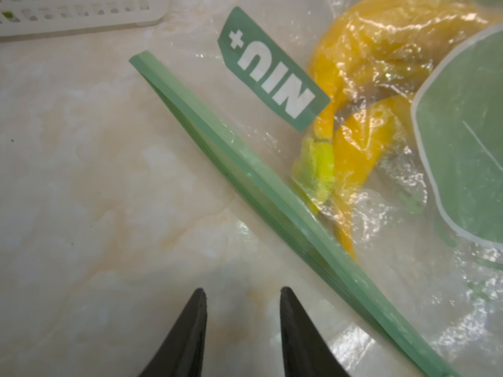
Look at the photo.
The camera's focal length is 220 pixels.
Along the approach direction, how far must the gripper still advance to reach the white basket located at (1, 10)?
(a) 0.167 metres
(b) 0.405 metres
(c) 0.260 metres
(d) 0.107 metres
d
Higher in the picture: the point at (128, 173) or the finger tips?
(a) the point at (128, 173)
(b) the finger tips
a
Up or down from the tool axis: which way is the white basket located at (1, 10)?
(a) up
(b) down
a
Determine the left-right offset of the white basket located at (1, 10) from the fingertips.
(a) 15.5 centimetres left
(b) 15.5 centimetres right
a
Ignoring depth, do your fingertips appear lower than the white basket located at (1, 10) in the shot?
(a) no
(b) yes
b
